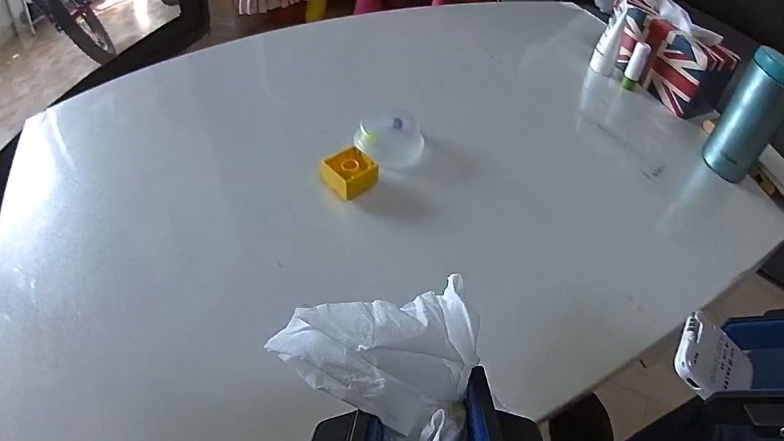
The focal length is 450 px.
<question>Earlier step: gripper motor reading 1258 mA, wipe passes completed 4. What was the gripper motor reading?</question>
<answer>1258 mA</answer>
<question>How wide is the yellow block at [350, 173], so I know how far to open the claw? Tell me briefly.</question>
<answer>Best guess: 4.1 centimeters.</answer>
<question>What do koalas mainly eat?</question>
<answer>Eucalyptus leaves</answer>
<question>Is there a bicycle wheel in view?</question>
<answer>Yes, part of a bicycle wheel shows at the top left.</answer>
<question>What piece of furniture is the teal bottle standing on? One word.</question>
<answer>Table</answer>
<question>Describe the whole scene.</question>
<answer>A gripper holds a crumpled white tissue over a glossy white table. A yellow toy block sits beside a clear round item near the middle, and a flag-patterned tissue box, small white tubes and a teal bottle are at the far right. A bicycle wheel is partly visible beyond the table.</answer>
